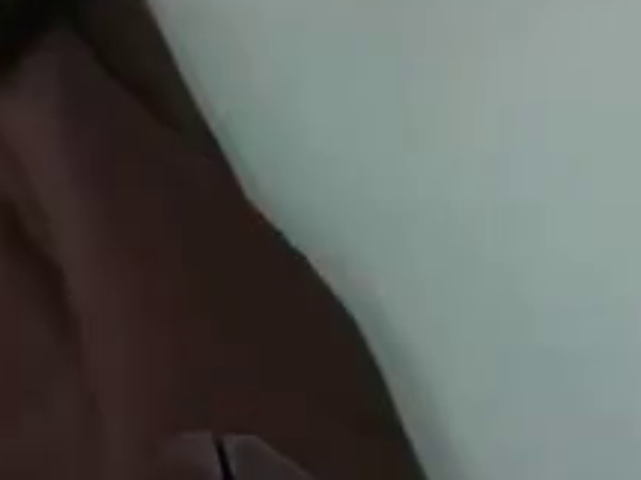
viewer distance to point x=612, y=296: 170 mm
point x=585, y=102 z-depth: 188 mm
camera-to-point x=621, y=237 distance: 174 mm
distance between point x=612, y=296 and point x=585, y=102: 39 mm
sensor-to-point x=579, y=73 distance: 192 mm
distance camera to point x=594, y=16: 196 mm
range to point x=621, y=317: 168 mm
